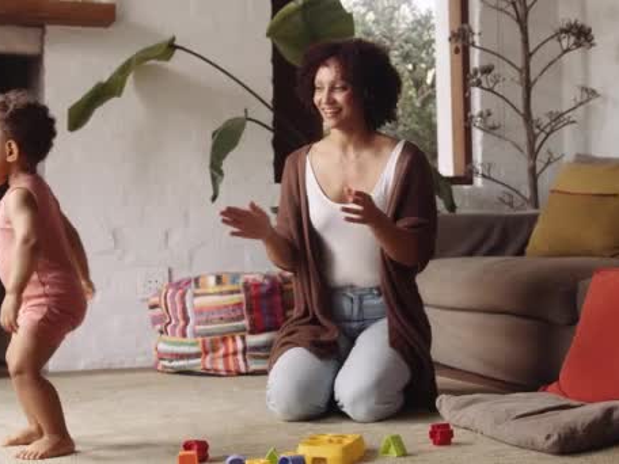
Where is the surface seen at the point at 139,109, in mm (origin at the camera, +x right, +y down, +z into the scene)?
(-622, -448, 3787)

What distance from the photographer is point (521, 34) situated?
4.21 meters

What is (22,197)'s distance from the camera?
2205mm

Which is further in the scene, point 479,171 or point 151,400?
point 479,171

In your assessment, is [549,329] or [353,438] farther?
[549,329]

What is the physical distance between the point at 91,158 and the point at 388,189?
1444 mm

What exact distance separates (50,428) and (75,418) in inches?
20.7

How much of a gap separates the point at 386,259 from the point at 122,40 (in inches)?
63.9

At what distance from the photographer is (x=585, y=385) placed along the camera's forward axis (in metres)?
2.44

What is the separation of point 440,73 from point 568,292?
1.98 meters

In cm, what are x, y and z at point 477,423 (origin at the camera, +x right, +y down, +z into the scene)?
(38, 44, 237)

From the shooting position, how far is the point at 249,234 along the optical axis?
248 cm

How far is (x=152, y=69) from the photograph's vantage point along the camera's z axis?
3807 mm

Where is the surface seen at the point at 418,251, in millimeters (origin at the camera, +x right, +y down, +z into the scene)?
(272, 49, 2602)

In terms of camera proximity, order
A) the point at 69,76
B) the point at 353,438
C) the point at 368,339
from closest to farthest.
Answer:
the point at 353,438 < the point at 368,339 < the point at 69,76

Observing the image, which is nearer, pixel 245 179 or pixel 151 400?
pixel 151 400

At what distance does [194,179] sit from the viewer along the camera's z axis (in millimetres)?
3877

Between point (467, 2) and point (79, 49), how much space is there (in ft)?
5.65

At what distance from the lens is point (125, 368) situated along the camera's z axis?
3.79 meters

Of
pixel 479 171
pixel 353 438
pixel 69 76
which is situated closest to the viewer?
pixel 353 438

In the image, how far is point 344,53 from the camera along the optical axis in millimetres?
2708

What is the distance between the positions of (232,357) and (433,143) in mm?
1668

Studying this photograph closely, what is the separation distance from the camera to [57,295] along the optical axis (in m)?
2.22
